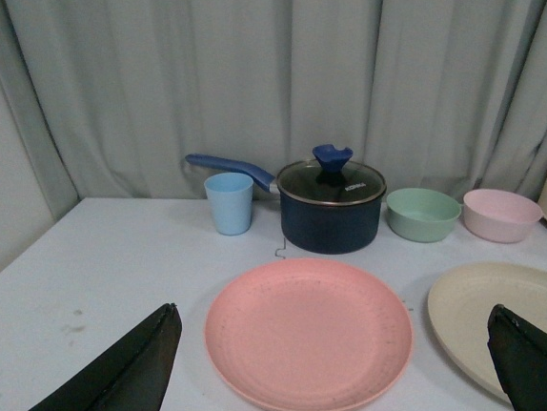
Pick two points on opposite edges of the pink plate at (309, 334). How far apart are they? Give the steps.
True size ≈ 22.4 cm
Opposite edges: (205, 338), (412, 338)
Size in pixels = 412 - 205 = 207 px
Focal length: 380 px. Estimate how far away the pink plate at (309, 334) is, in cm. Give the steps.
Distance from the camera = focal length * true size / size in pixels = 380 * 22.4 / 207 = 41.1 cm
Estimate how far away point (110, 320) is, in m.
0.460
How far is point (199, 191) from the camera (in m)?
0.706
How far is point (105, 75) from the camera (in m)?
0.580
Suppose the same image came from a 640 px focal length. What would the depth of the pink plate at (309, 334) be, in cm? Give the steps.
Distance from the camera = focal length * true size / size in pixels = 640 * 22.4 / 207 = 69.3 cm
